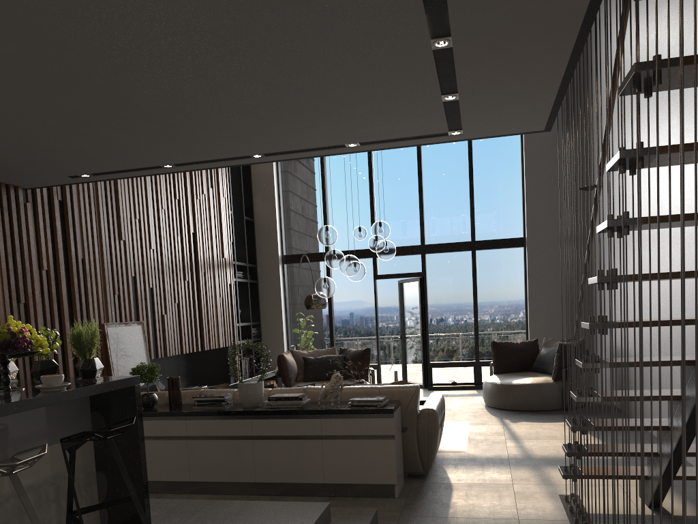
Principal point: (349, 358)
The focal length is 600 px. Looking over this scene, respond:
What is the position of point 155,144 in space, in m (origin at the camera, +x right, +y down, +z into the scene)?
(-1.32, -1.46, 4.06)

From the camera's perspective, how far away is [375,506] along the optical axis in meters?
4.42

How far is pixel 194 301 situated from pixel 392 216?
411cm

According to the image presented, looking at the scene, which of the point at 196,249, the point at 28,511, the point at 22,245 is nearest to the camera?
the point at 28,511

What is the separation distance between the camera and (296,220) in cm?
1087

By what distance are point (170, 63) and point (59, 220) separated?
3.33 m

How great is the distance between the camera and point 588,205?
9.50 m

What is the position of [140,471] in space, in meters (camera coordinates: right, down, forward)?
(-1.17, 0.63, 3.36)

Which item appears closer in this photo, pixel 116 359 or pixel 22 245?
pixel 22 245

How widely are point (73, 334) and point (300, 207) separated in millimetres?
8151

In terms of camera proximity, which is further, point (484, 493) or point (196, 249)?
point (196, 249)

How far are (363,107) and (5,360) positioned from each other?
2.39 meters

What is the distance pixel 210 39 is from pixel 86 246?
3873 mm

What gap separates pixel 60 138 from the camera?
151 inches

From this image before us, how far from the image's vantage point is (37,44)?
2534mm

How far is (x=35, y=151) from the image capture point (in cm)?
408

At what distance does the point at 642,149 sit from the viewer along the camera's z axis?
7.19 ft

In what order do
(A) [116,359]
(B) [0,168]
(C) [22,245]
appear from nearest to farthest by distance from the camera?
(B) [0,168] → (C) [22,245] → (A) [116,359]

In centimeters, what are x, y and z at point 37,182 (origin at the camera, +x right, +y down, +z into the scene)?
(-259, -147, 496)

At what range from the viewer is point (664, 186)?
5566 mm

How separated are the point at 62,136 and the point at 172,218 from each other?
12.6ft

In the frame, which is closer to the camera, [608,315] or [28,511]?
[28,511]

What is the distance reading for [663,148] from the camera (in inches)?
85.6
